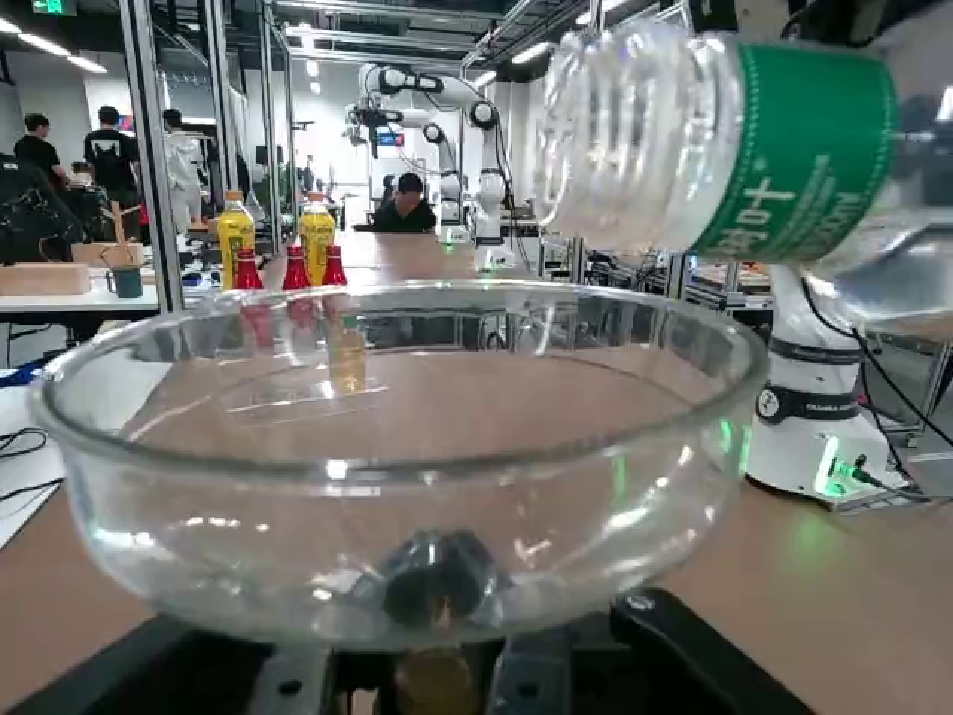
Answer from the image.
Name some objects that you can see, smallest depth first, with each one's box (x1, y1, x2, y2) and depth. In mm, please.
red bottle: [234, 249, 264, 290], 1039 mm
red bottle: [283, 246, 310, 290], 1046 mm
red bottle: [322, 246, 347, 286], 1082 mm
wooden box: [0, 262, 91, 296], 1854 mm
dark green cup: [106, 267, 143, 298], 1872 mm
wooden box: [71, 243, 143, 268], 2027 mm

